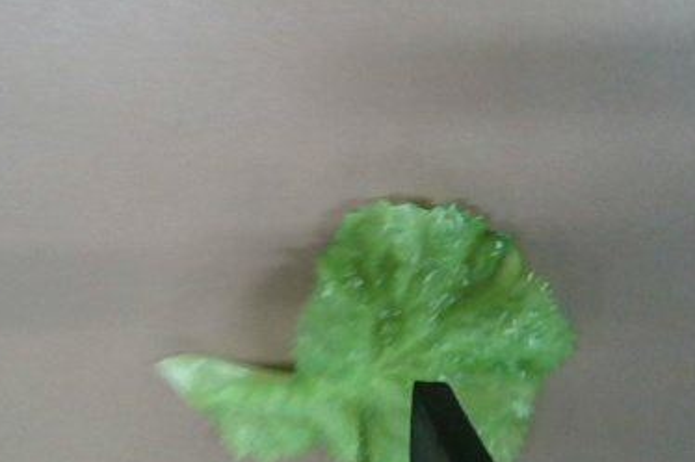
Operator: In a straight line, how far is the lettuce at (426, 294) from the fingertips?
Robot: 15.5 centimeters.
